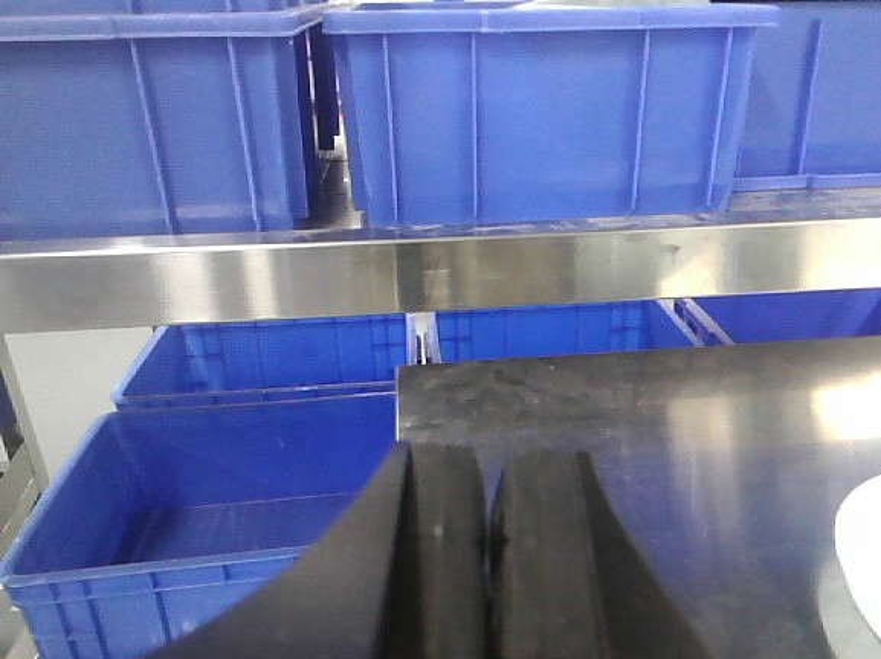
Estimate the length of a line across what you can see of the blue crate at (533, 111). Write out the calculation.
Physical span ≈ 33.0 cm
Edges: (343, 114), (743, 109)
Apparent span = √((743 − 343)² + (114 − 109)²) = 400 px
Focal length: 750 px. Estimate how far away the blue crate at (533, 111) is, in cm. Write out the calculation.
Depth = focal length × physical span ÷ apparent span = 750 × 33.0 ÷ 400 = 61.9 cm
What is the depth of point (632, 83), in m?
0.605
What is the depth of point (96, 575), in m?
0.757
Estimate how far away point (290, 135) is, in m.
0.576
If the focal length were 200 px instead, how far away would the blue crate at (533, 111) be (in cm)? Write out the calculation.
Depth = focal length × physical span ÷ apparent span = 200 × 33.0 ÷ 400 = 16.5 cm
